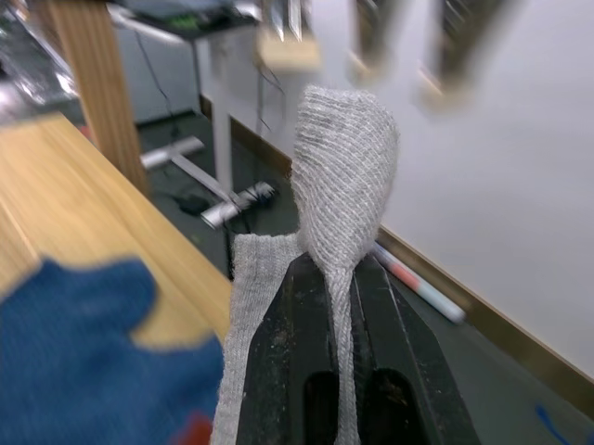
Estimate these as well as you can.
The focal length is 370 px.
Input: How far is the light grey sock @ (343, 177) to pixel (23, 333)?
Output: 25.6 cm
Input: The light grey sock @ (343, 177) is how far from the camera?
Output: 8.3 cm
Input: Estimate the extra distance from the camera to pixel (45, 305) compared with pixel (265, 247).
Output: 14.0 cm
